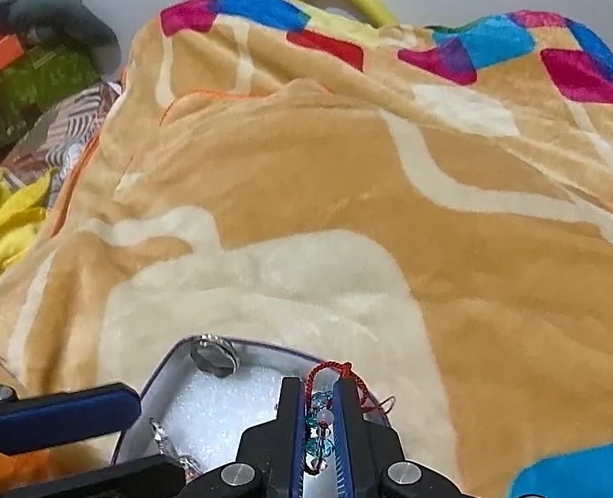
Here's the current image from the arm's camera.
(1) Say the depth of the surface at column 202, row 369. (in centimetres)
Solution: 16.6 centimetres
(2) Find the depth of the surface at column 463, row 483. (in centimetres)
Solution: 12.7 centimetres
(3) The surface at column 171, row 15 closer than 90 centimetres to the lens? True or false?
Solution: True
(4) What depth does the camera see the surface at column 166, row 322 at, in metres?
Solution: 0.211 metres
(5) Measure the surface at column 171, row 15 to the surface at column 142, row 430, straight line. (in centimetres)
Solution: 58.8 centimetres
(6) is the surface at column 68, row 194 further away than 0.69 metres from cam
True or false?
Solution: False
